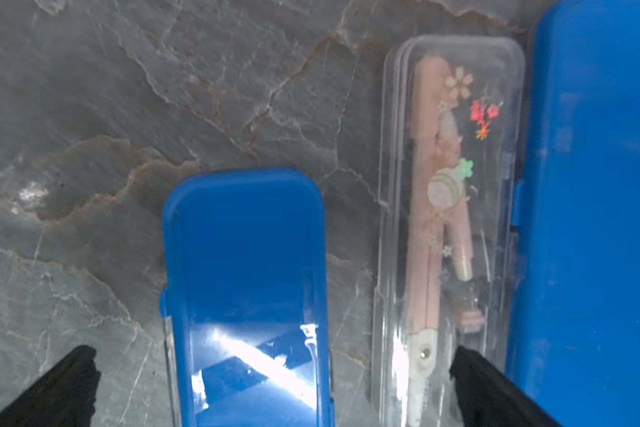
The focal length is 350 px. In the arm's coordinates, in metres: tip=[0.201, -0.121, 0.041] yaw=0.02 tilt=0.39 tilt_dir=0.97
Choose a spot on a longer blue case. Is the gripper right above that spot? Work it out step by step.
Longer blue case: at (609, 207)
Going straight down, the gripper lands at: (261, 324)
Offset right in the image ~ 0.116 m
Offset up in the image ~ 0.032 m
Image right, in the arm's axes = (cos(yaw), sin(yaw)) = (cos(0.02), sin(0.02)) = (1.000, 0.020)
Image up, in the arm's axes = (-sin(yaw), cos(yaw)) = (-0.020, 1.000)
Move = offset right * image right + offset up * image up = 0.116 * (1.000, 0.020) + 0.032 * (-0.020, 1.000) = (0.115, 0.034) m
Target = tip + move = (0.201, -0.121) + (0.115, 0.034) = (0.316, -0.087) m
Length of the move = sqrt(0.115**2 + 0.034**2) = 0.120 m
Lined up (within 0.02 m)? 0.120 >= 0.02, so no
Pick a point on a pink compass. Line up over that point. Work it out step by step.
Pink compass: at (444, 233)
Going straight down, the gripper lands at: (261, 324)
Offset right in the image ~ 0.065 m
Offset up in the image ~ 0.022 m
Image right, in the arm's axes = (cos(yaw), sin(yaw)) = (cos(0.02), sin(0.02)) = (1.000, 0.020)
Image up, in the arm's axes = (-sin(yaw), cos(yaw)) = (-0.020, 1.000)
Move = offset right * image right + offset up * image up = 0.065 * (1.000, 0.020) + 0.022 * (-0.020, 1.000) = (0.065, 0.023) m
Target = tip + move = (0.201, -0.121) + (0.065, 0.023) = (0.266, -0.098) m
Length of the move = sqrt(0.065**2 + 0.023**2) = 0.069 m
Lined up to begin with (within 0.02 m)? 0.069 >= 0.02, so no
